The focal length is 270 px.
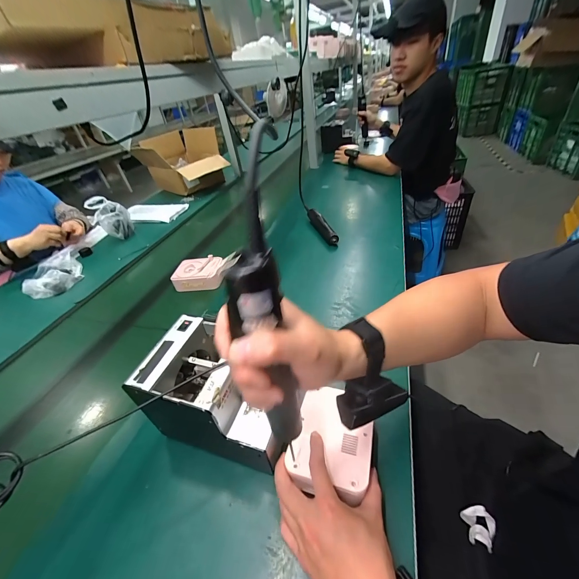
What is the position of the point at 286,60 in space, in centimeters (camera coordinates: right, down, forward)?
(-1.3, -89.0, 105.6)

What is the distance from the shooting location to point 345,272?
27.51 inches

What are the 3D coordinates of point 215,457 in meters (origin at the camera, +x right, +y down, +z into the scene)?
(-0.104, 0.236, 0.382)

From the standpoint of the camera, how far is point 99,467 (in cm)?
38.3

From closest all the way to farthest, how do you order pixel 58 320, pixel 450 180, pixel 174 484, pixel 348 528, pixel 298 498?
pixel 348 528 < pixel 298 498 < pixel 174 484 < pixel 58 320 < pixel 450 180

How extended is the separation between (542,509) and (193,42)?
3.018ft

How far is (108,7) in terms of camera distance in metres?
0.396

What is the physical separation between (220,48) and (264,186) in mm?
808

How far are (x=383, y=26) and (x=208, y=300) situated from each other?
41.72 inches

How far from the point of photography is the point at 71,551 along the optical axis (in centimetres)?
32.2

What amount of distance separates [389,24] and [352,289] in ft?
3.023

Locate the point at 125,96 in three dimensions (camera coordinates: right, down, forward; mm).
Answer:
(-251, -294, 415)

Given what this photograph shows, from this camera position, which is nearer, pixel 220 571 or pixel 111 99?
pixel 220 571

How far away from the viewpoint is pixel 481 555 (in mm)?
337

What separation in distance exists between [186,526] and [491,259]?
2.482 meters

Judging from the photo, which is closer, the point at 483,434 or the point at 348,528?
the point at 348,528

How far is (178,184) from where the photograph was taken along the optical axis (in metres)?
1.341

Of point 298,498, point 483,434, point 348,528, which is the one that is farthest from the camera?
point 483,434

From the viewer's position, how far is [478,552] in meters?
0.339

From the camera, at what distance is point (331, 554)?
0.250 m

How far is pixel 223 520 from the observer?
334mm

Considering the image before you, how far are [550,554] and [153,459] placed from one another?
0.508m

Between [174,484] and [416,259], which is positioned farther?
[416,259]
